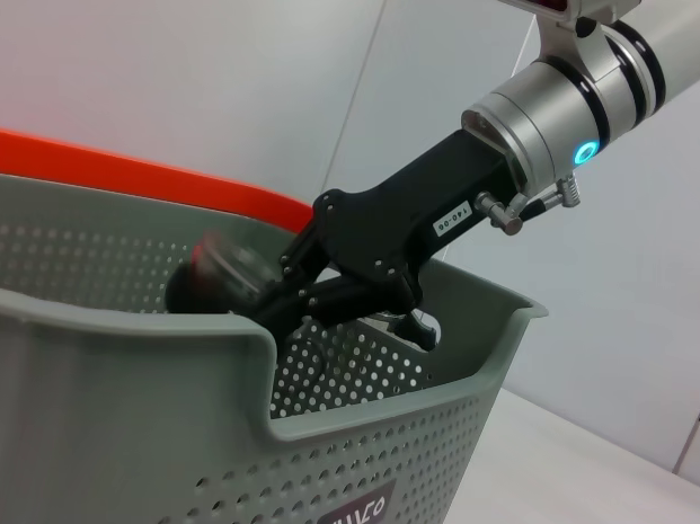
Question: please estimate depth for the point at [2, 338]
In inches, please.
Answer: About 5.7 in

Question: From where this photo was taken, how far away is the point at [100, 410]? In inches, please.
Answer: About 6.3 in

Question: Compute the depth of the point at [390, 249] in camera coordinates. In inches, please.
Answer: About 14.0 in

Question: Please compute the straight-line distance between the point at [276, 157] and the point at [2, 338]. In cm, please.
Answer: About 47.6 cm

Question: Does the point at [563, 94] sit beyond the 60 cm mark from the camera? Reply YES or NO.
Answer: NO

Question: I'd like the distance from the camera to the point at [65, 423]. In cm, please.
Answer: About 15.7 cm

